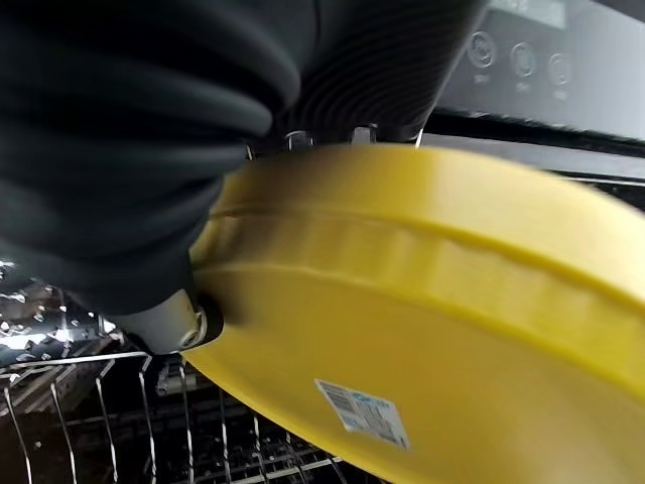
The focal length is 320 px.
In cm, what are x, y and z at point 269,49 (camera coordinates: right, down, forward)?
(-0.6, -3.3, 5.1)

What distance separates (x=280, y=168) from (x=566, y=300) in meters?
0.072

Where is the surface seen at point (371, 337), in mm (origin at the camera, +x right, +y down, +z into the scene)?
(19, 24, 95)

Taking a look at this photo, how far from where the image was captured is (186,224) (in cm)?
6.2

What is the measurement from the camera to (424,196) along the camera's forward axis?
7.3 cm

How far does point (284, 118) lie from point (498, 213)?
54mm

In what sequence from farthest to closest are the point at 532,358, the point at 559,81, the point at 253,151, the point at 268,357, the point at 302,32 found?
1. the point at 559,81
2. the point at 268,357
3. the point at 253,151
4. the point at 532,358
5. the point at 302,32

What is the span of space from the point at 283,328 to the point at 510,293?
69 millimetres

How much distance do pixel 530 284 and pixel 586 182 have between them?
0.214 meters

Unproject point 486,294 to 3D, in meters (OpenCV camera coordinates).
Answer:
(0.038, 0.008, 0.067)

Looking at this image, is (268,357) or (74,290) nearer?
(74,290)

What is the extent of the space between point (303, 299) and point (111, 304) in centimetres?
4.6

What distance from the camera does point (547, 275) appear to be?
6.7 cm

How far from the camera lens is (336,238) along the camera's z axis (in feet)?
0.251

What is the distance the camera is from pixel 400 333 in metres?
0.089

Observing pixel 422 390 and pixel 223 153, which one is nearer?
pixel 223 153

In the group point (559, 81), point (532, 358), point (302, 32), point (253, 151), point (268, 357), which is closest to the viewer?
point (302, 32)

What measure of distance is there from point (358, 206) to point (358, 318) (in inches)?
1.25

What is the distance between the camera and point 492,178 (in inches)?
2.83

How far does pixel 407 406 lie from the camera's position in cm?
12.8

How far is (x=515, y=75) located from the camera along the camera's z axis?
170mm

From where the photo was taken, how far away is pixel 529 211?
0.069 meters

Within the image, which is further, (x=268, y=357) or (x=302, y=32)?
(x=268, y=357)
